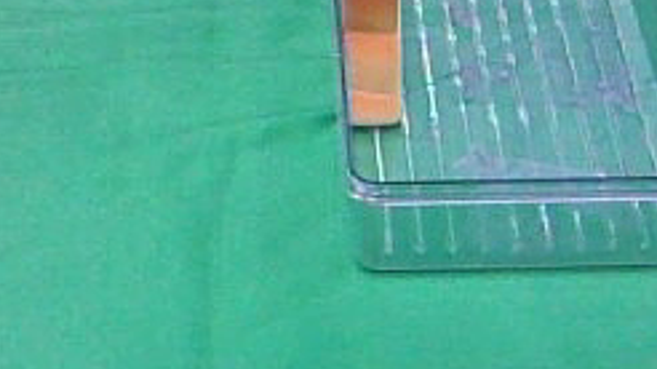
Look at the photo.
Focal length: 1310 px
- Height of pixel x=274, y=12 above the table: 0.000 m
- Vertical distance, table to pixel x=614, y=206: 0.028 m
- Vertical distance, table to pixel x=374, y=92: 0.020 m
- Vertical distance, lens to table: 0.358 m
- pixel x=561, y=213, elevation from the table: 0.025 m
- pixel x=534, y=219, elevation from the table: 0.023 m
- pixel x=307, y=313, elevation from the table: 0.000 m
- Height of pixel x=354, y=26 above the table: 0.050 m
